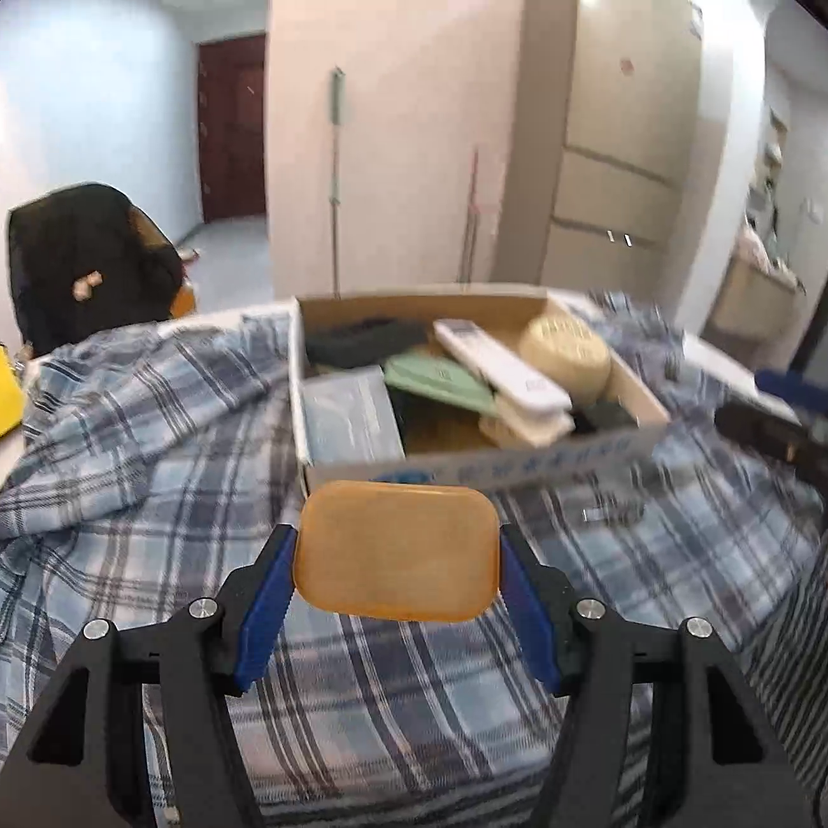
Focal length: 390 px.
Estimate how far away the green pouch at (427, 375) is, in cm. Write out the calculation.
Real span ≈ 7.3 cm
Edge pixels: (384, 363), (493, 395)
Span in the image = √((493 − 384)² + (395 − 363)²) = 114 px
Distance from the camera = focal length × real span ÷ span in the image = 390 × 7.3 ÷ 114 = 25.0 cm
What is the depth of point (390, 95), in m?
1.06
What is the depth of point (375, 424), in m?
0.20
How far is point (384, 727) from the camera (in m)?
0.12
